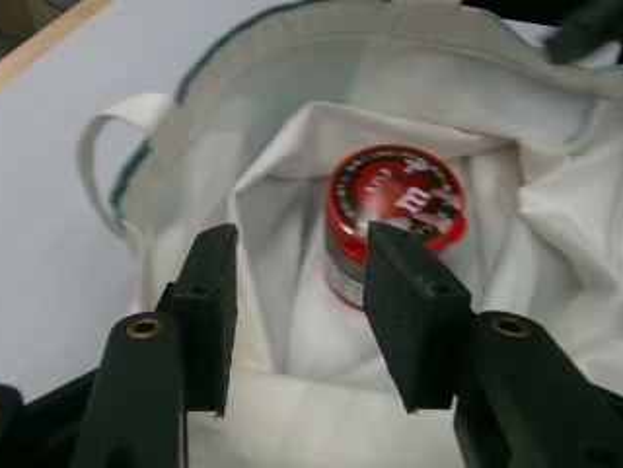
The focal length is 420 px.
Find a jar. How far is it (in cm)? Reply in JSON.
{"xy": [396, 209], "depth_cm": 19.2}
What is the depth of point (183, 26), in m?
0.437
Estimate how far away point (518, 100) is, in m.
0.239
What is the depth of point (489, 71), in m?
0.234
